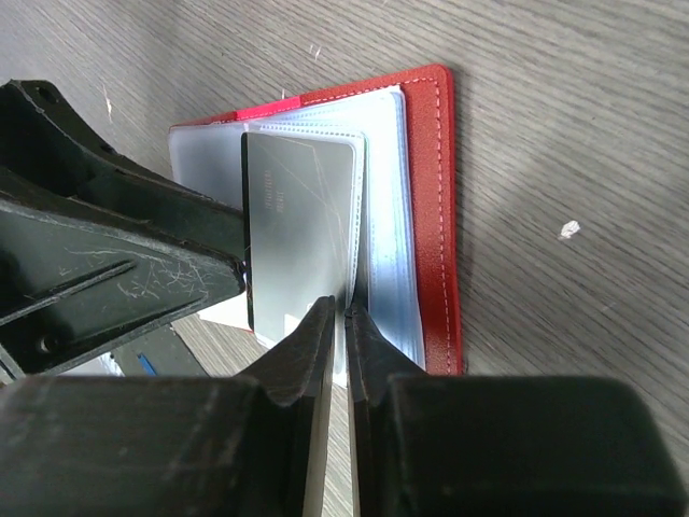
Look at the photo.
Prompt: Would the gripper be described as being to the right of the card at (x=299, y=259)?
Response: yes

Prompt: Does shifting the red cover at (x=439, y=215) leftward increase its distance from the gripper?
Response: no

